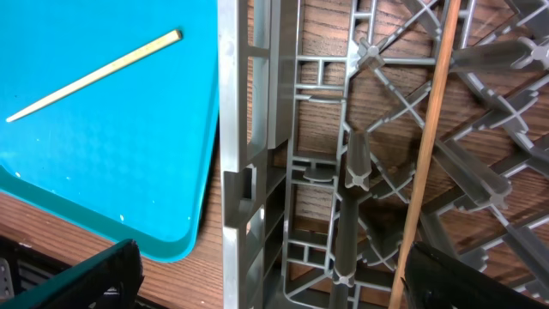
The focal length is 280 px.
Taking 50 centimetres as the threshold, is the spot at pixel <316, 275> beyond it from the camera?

no

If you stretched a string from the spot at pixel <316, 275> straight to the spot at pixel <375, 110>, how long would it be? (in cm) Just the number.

14.5

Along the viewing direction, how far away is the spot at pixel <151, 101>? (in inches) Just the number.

9.8

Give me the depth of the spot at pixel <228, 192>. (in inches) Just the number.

5.5

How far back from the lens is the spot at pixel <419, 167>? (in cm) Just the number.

17.8

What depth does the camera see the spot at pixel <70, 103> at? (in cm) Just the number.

27.9

